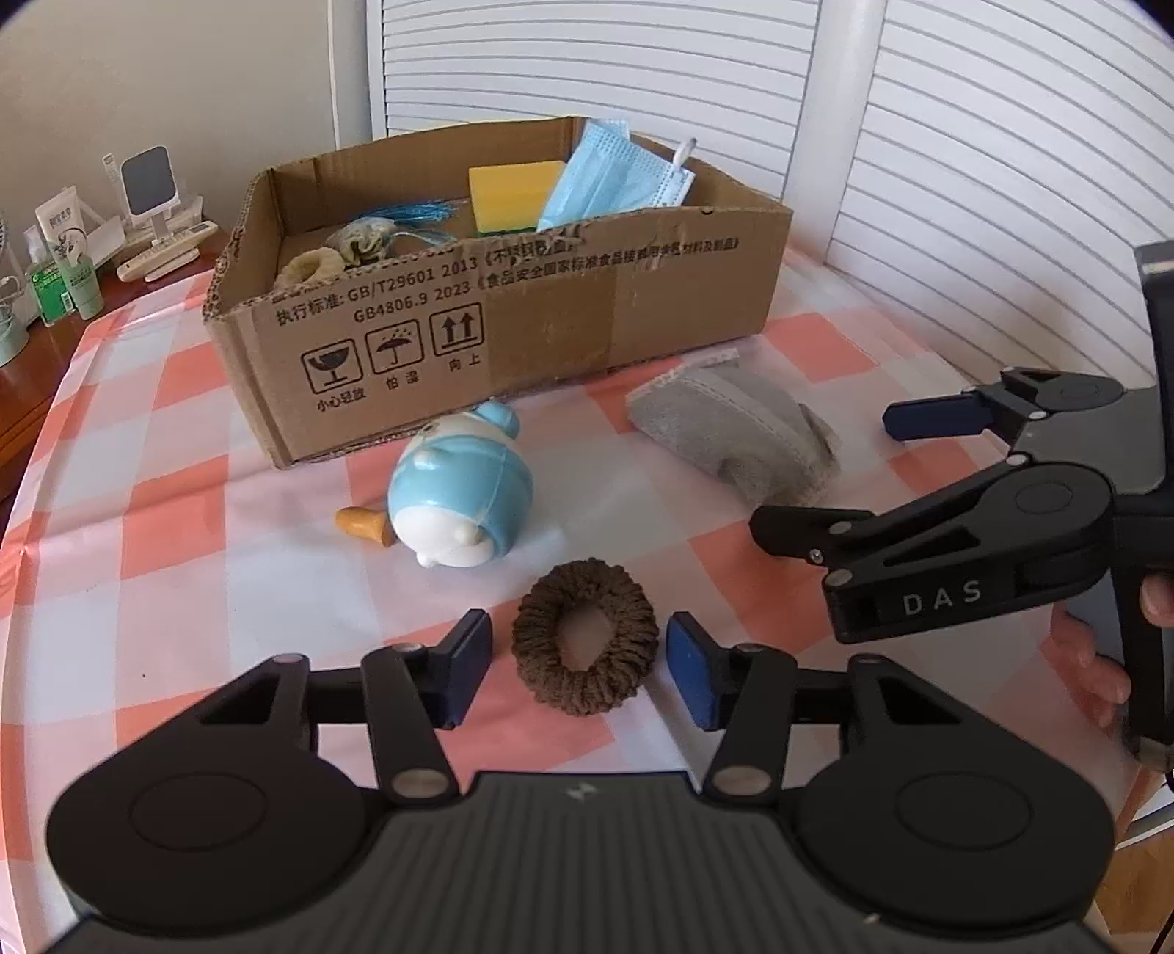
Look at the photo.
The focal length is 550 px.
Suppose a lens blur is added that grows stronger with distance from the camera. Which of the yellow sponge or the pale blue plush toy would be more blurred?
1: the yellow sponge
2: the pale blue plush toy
1
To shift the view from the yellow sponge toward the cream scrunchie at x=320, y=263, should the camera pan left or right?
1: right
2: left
2
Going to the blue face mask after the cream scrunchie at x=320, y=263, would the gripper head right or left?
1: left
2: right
2
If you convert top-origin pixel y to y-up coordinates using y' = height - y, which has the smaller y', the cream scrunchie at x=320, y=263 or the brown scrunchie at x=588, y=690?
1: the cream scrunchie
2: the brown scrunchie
2
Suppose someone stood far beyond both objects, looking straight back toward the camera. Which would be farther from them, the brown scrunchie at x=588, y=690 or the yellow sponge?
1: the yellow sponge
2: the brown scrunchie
2
